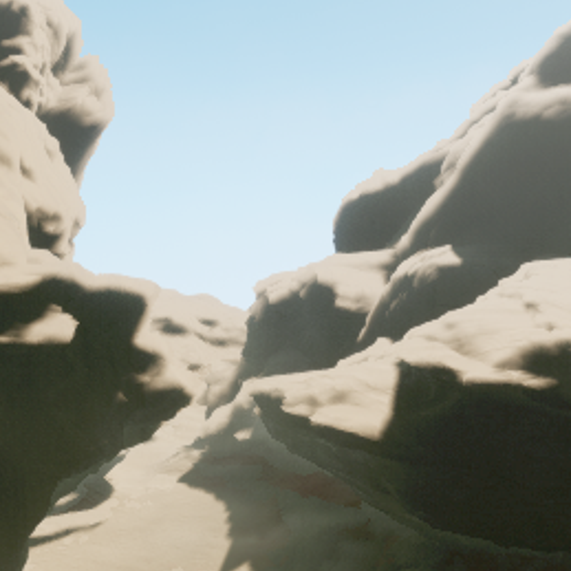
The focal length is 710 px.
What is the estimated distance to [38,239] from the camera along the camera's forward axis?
38532 millimetres

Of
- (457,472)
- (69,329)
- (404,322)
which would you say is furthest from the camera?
(404,322)

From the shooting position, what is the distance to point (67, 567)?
55692mm

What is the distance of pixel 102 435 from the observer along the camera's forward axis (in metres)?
28.5

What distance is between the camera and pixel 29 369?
2728cm

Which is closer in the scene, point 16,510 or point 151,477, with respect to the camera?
point 16,510

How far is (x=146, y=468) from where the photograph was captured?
76.2m

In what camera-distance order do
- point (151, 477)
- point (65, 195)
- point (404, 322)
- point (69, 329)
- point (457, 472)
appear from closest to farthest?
point (69, 329) → point (457, 472) → point (65, 195) → point (404, 322) → point (151, 477)

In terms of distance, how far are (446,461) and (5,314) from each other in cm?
2154

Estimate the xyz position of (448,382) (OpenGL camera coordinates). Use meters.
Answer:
(8.17, -4.46, -36.27)

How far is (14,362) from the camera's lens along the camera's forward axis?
89.8ft

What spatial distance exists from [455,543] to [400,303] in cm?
2293

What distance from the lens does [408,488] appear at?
128ft

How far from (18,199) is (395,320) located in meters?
39.1

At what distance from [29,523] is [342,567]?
28378 millimetres

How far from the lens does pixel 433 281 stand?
62.6 metres

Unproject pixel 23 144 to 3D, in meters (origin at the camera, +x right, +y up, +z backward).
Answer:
(-14.14, 7.85, -37.94)

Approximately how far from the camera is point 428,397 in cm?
3819

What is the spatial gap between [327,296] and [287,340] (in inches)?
393

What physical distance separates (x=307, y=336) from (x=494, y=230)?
2344 centimetres

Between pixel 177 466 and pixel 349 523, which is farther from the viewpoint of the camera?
pixel 177 466

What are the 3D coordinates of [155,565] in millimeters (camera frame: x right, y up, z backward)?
(-9173, -19302, -56014)

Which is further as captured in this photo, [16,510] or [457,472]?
[457,472]
